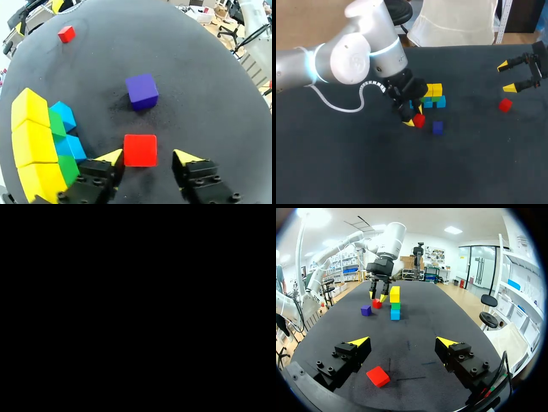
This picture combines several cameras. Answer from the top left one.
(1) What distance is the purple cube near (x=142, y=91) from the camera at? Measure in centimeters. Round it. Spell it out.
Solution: twelve centimetres
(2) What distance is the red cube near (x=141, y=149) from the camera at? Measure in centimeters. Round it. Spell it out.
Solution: ten centimetres
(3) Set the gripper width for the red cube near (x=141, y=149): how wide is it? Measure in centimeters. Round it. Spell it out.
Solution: three centimetres
